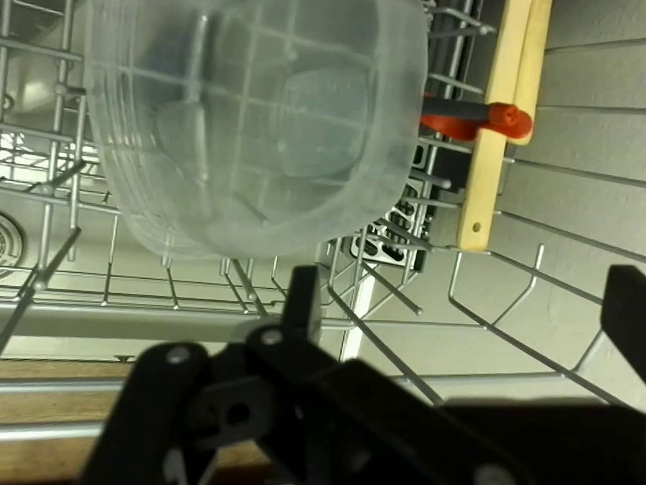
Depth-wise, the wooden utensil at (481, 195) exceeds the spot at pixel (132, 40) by 13.7 centimeters.
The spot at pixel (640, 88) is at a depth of 42.8 centimeters.
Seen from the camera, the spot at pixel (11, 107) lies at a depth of 30.3 centimeters.
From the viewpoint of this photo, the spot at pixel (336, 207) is 27.2 centimeters away.
